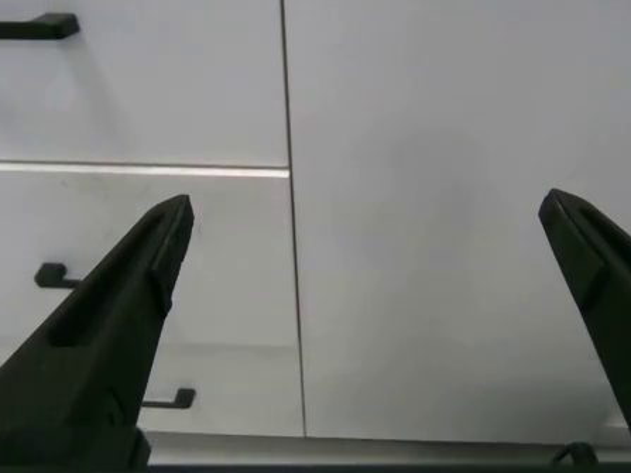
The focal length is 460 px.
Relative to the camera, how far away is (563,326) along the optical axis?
452 millimetres

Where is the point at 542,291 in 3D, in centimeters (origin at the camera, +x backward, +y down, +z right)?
(-42.2, 5.2, 21.3)

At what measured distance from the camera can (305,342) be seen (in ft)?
1.583

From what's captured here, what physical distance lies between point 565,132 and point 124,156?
326 mm

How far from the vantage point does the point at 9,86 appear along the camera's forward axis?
13.28 inches

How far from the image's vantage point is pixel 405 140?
33.2 cm

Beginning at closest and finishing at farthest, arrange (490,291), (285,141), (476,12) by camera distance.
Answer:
1. (476,12)
2. (285,141)
3. (490,291)

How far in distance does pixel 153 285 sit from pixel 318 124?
0.247 metres

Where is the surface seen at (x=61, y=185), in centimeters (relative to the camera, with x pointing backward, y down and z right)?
(-37.8, -4.0, -20.2)

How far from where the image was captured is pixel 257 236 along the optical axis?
393mm

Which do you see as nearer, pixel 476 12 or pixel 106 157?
pixel 476 12

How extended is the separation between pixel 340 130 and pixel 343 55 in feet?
0.173

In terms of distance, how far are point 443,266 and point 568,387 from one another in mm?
260

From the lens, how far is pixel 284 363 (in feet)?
1.667

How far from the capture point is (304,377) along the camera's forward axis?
522mm

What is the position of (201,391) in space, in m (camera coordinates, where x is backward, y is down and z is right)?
(-0.557, 0.185, -0.135)

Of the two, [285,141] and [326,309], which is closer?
[285,141]

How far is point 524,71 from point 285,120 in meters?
0.163

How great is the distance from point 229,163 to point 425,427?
1.413 feet

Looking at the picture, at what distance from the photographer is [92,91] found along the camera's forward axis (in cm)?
33.2

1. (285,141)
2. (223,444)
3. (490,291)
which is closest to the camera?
(285,141)

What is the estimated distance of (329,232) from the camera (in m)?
0.389

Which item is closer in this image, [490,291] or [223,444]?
[490,291]
